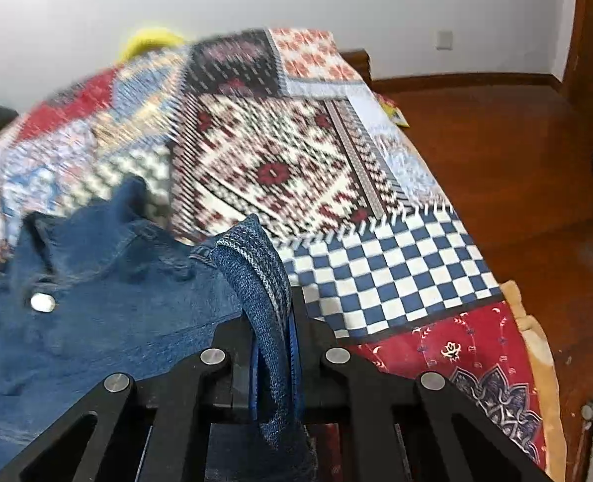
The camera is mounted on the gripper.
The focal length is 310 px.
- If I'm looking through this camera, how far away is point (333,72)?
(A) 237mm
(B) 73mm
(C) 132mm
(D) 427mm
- (D)
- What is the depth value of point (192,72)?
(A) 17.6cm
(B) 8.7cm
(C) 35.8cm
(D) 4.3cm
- (C)
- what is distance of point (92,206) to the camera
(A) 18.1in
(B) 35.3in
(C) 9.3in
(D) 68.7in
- (C)
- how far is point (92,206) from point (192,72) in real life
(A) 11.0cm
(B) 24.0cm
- (B)
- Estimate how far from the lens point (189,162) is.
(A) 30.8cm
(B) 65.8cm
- (A)
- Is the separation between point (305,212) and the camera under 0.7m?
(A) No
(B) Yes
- (B)
